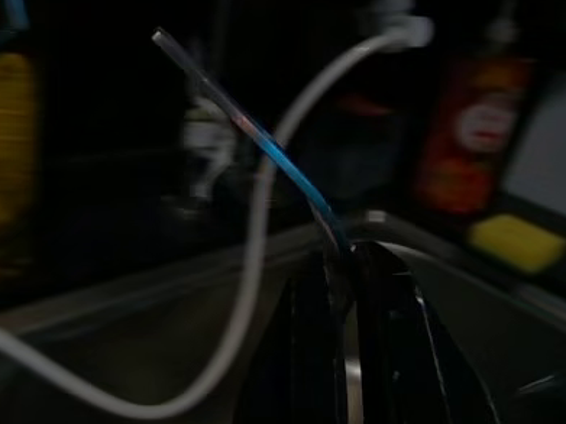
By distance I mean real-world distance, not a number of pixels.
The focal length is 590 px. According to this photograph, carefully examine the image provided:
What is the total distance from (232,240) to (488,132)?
0.347 m

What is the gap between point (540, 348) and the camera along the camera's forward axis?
61.3cm

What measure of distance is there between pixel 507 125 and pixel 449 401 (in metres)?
0.694

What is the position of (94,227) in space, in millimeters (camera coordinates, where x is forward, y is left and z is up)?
(514, 165, -14)

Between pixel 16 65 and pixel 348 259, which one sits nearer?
pixel 348 259

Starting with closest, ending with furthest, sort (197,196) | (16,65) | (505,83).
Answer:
(16,65), (197,196), (505,83)

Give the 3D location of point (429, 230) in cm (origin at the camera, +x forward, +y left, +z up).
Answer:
(70.7, -17.7, -2.2)

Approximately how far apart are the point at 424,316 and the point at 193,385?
457 mm

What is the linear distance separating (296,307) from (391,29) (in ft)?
1.552

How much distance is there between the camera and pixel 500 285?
0.648 m

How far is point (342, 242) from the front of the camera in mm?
114

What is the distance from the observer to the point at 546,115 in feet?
2.653

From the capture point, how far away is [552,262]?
2.056 feet

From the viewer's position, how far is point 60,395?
42.3 cm

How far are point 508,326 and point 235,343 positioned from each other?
0.986 feet

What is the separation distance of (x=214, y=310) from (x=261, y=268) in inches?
2.40

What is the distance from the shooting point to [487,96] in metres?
0.678

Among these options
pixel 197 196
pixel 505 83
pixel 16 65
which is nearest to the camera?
pixel 16 65

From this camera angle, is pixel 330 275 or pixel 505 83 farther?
pixel 505 83

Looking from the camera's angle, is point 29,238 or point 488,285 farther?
point 488,285

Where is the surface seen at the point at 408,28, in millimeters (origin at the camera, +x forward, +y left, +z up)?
(514, -113, 165)

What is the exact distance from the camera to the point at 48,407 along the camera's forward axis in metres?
0.418

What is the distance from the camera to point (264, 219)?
21.93 inches
